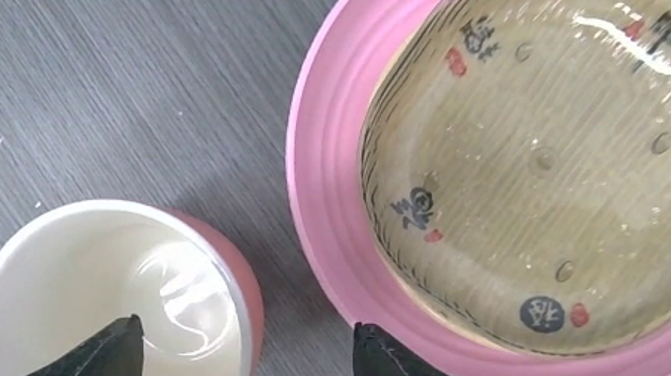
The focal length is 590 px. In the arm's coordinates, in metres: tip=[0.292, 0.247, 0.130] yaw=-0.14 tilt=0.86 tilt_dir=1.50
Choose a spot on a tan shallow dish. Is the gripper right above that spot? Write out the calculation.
Tan shallow dish: at (547, 152)
Going straight down, the gripper lands at: (249, 329)
Offset right in the image ≈ 0.113 m
Offset up in the image ≈ 0.063 m
Image right, in the arm's axes = (cos(yaw), sin(yaw)) = (cos(-0.14), sin(-0.14)) = (0.990, -0.140)
Image up, in the arm's axes = (-sin(yaw), cos(yaw)) = (0.140, 0.990)
Move = offset right * image right + offset up * image up = 0.113 * (0.990, -0.140) + 0.063 * (0.140, 0.990) = (0.121, 0.047) m
Goal = tip + move = (0.292, 0.247) + (0.121, 0.047) = (0.413, 0.294) m
Length of the move = sqrt(0.121^2 + 0.047^2) = 0.130 m
Lined up (within 0.02 m)? 0.130 >= 0.02, so no
